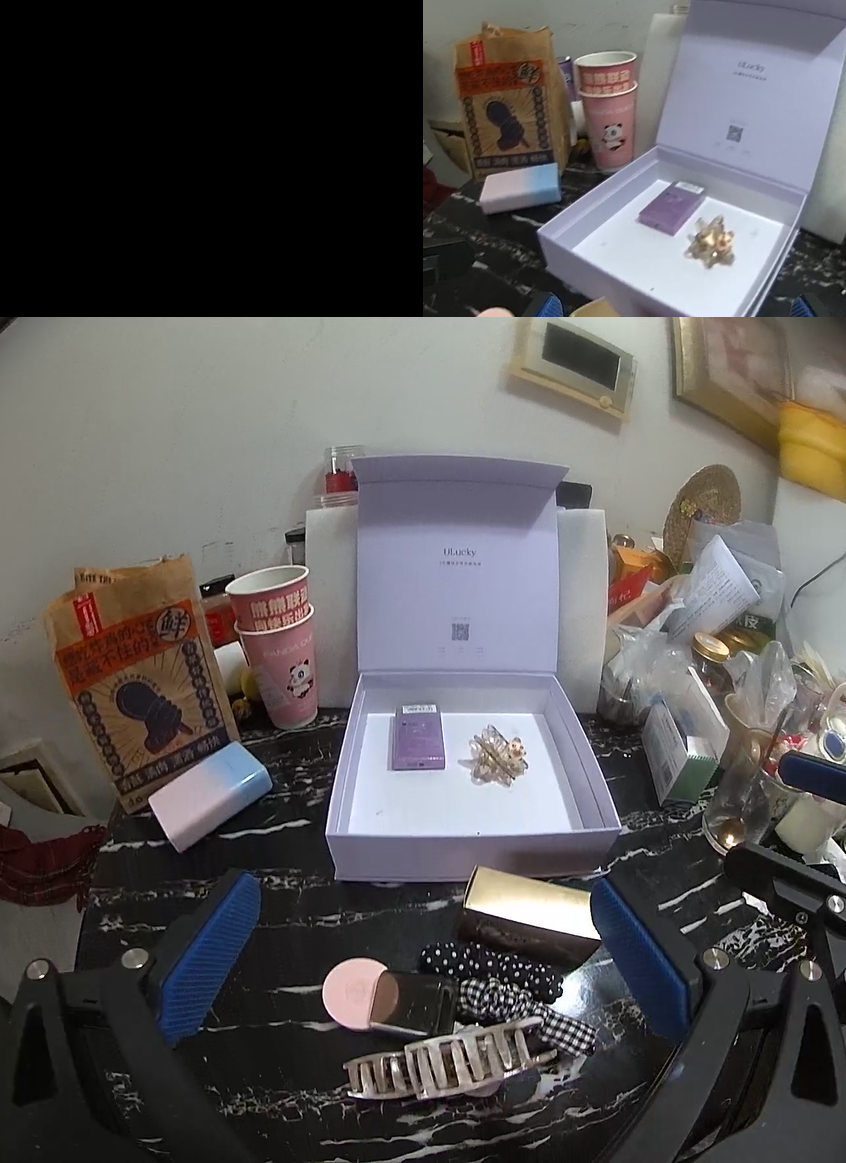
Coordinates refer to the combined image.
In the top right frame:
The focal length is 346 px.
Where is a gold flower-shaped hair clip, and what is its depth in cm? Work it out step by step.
Location: (710, 249)
Opposite edges: (709, 221), (709, 268)
Size in the image = 268 - 221 = 47 px
Physical size ≈ 5.4 cm
Depth = focal length · physical size / size in the image = 346 · 5.4 / 47 = 39.8 cm
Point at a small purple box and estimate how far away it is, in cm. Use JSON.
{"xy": [669, 208], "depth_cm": 44.3}
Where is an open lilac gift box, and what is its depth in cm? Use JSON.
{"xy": [566, 251], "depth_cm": 32.6}
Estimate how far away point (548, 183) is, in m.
0.464
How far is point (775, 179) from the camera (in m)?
0.419
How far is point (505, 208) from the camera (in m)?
0.452
